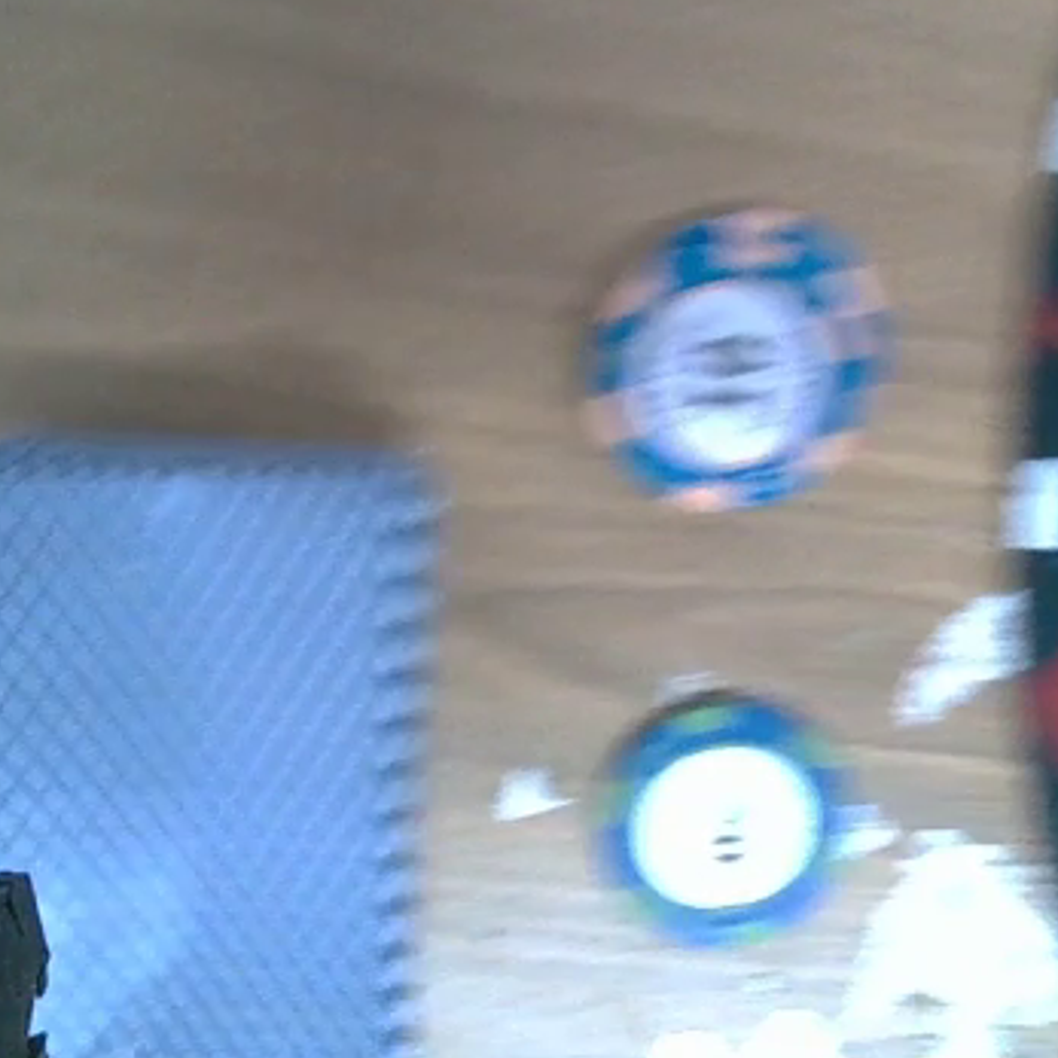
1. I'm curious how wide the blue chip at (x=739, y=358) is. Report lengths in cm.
About 4.8 cm
